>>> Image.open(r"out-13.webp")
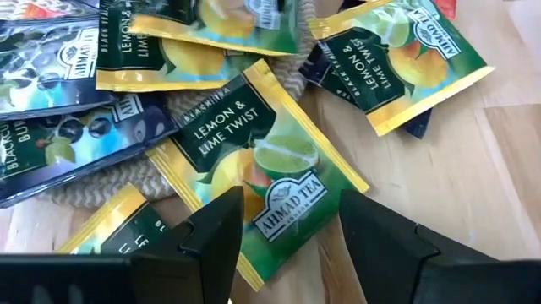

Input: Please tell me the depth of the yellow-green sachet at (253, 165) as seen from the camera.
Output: 11.9 cm
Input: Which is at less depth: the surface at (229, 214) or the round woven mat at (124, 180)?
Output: The surface at (229, 214)
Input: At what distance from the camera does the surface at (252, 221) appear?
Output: 11.3 cm
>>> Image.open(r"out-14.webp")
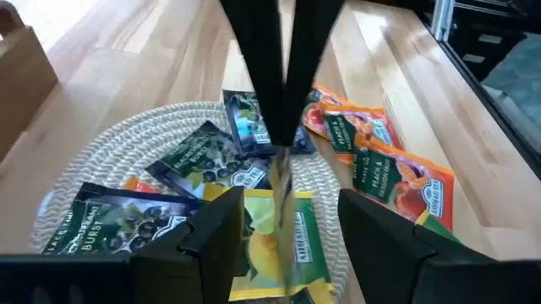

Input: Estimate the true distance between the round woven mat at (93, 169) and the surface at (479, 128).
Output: 37.3 cm
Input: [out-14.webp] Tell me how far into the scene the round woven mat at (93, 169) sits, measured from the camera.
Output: 18.5 cm
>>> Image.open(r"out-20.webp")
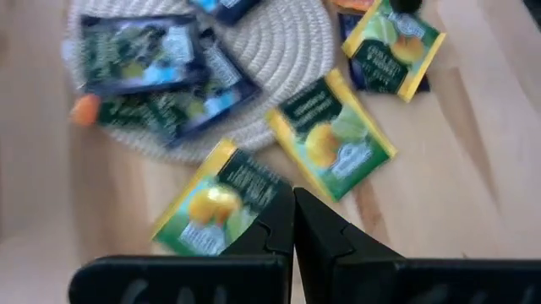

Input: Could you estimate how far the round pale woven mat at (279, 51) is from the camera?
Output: 20.8 cm
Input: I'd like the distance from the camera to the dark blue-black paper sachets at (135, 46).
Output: 17.5 cm
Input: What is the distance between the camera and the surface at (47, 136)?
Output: 17.6 cm
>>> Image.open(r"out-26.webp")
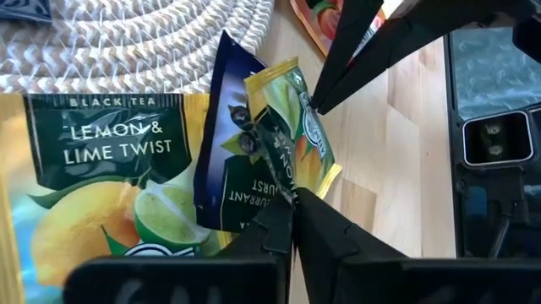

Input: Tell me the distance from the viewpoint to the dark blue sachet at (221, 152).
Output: 10.3 cm
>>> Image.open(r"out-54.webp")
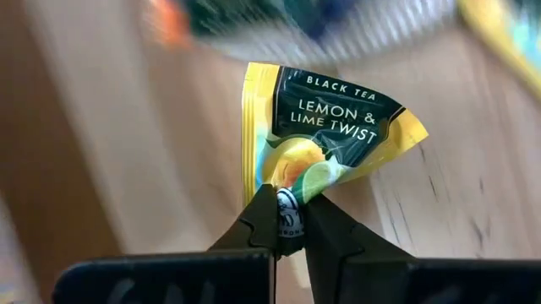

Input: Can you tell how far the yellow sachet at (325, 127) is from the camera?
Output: 9.5 cm
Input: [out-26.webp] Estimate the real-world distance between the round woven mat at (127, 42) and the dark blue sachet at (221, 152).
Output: 5.0 cm
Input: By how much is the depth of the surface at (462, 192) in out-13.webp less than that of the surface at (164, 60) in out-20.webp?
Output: 5.0 cm
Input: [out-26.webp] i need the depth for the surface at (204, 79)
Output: 10.9 cm
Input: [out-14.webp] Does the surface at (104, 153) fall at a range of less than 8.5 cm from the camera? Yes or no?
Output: No
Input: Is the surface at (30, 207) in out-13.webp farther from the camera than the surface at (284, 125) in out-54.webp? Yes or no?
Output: Yes
